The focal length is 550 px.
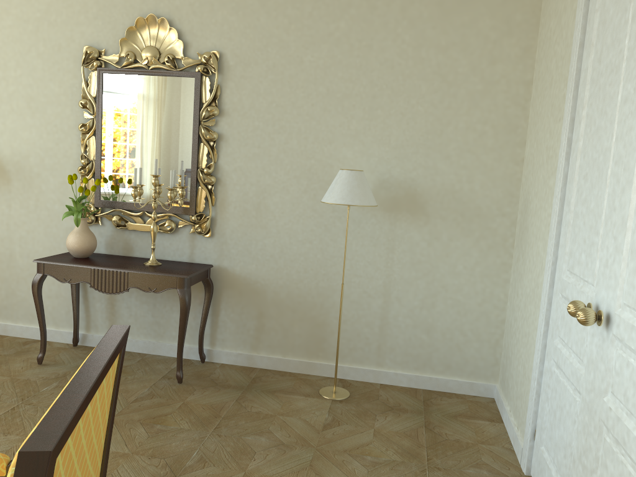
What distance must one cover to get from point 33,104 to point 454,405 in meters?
3.88

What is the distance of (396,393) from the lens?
3.91 metres

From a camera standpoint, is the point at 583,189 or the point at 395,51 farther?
the point at 395,51

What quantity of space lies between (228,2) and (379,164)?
1.60 metres

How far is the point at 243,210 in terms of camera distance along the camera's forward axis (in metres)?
4.12

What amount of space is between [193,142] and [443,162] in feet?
5.95

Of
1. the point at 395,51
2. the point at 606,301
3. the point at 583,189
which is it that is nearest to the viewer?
the point at 606,301

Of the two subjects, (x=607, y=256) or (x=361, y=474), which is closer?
(x=607, y=256)

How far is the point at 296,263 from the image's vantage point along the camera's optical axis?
410 cm

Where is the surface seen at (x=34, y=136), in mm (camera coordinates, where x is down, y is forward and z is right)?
(-803, 4328, -2228)

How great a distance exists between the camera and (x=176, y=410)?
341 centimetres

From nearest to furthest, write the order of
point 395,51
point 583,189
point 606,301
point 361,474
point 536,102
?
point 606,301 → point 583,189 → point 361,474 → point 536,102 → point 395,51

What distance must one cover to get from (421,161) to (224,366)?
2.12 meters

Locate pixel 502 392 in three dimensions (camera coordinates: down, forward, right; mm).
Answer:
(1064, 3796, 1269)

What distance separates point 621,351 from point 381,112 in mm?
2419

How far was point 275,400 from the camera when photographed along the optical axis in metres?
3.65

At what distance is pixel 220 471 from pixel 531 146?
8.85 feet

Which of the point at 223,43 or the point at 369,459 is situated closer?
the point at 369,459

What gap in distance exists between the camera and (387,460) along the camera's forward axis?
9.80ft

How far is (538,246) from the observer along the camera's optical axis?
314cm

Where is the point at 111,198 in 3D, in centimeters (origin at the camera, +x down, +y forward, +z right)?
(-31, 423, -158)

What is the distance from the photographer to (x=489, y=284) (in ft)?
12.8

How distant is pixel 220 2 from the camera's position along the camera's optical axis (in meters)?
3.98
